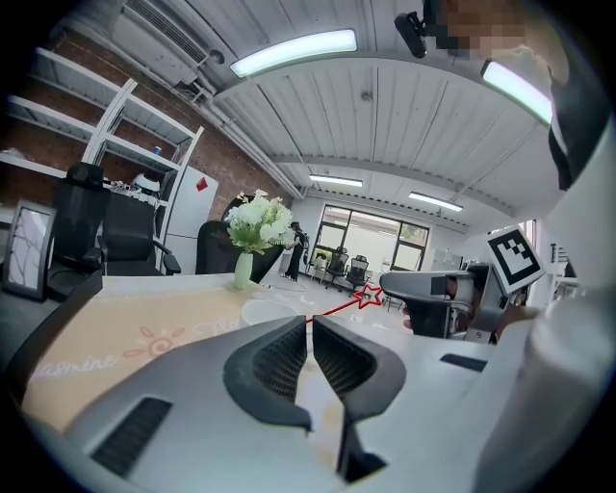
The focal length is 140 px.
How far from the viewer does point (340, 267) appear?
4.167 metres

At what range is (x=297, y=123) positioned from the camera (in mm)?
1992

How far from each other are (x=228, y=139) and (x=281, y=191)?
7.060 feet

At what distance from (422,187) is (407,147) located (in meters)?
1.238

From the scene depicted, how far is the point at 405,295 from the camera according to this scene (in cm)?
14.0

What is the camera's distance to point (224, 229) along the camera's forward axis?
1.766ft

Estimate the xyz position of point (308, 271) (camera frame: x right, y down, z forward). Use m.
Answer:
(0.026, 0.800, 4.512)

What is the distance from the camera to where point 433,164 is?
70.92 inches

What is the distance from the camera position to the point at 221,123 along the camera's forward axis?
5.605 ft

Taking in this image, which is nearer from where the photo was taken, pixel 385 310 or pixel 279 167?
pixel 385 310

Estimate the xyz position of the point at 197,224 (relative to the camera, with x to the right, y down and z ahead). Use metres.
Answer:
(-1.462, -0.277, 1.661)

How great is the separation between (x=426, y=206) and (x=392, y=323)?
3091 mm

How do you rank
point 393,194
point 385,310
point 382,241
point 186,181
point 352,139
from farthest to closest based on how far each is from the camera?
point 382,241, point 393,194, point 385,310, point 352,139, point 186,181

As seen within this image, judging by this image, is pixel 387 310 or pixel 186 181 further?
pixel 387 310

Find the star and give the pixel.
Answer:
(367, 296)

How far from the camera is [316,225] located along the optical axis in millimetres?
4565

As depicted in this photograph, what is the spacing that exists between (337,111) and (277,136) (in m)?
1.329

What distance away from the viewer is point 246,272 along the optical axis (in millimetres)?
467
